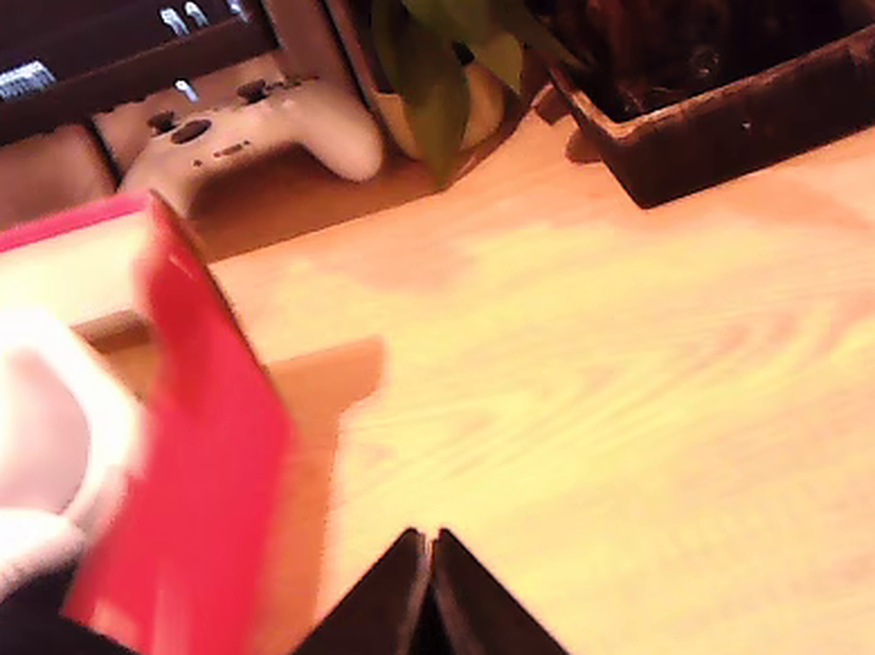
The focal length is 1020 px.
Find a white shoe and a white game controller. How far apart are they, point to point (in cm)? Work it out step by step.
White shoe: pixel (16, 451), depth: about 29.5 cm
White game controller: pixel (241, 136), depth: about 57.2 cm
Gap in the image plane: about 14.7 cm
Depth gap = 57.2 - 29.5 = 27.7 cm
Total distance = sqrt(gap in the image plane^2 + depth gap^2) = sqrt(14.7^2 + 27.7^2) = 31.4 cm
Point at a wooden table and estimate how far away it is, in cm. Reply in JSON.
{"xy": [759, 406], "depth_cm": 33.4}
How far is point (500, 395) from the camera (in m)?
0.384
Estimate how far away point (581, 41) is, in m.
0.482
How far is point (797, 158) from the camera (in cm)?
43.7
